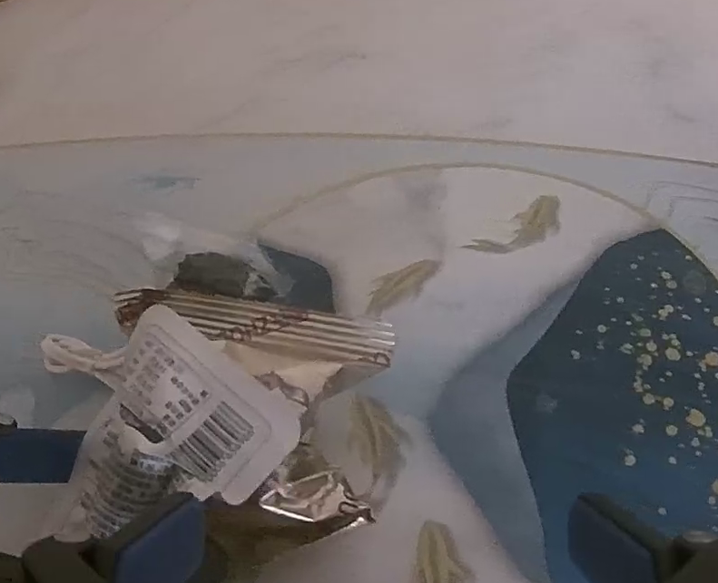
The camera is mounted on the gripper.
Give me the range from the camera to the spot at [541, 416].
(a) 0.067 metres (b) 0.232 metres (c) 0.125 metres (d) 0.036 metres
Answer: (b)
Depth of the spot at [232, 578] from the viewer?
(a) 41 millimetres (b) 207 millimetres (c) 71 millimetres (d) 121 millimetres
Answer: (b)
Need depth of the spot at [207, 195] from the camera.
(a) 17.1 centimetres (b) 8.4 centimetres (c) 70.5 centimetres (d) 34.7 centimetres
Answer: (d)
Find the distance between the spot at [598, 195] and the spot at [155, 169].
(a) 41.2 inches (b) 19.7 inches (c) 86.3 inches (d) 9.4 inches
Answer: (d)
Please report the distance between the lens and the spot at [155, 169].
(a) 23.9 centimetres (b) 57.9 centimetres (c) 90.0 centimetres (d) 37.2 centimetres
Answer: (d)
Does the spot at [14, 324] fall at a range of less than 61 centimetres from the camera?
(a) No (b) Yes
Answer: (b)
